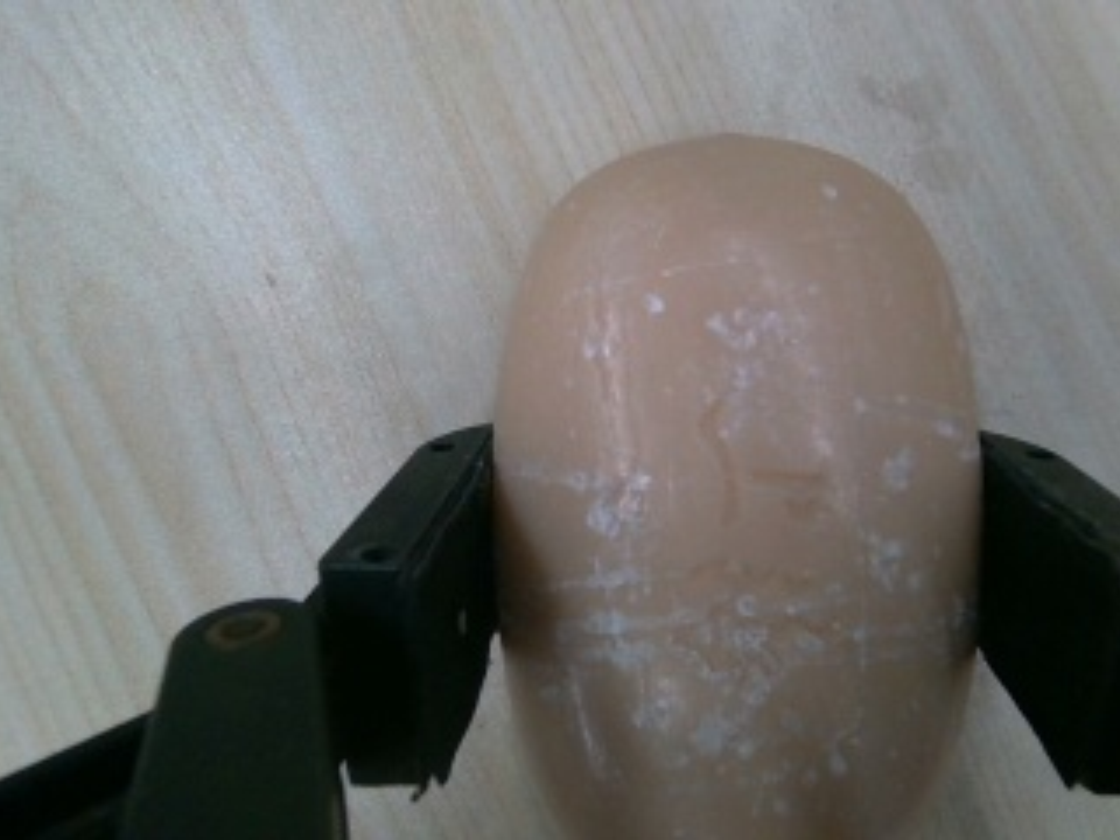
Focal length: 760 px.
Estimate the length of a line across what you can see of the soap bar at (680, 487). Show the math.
Real size ~ 4.9 cm
Endpoints: (499, 490), (978, 484)
Size in the image = sqrt((978 - 499)**2 + (490 - 484)**2) = 479 px
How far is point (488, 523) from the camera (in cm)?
8.2
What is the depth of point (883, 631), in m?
0.071
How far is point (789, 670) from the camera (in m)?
0.069
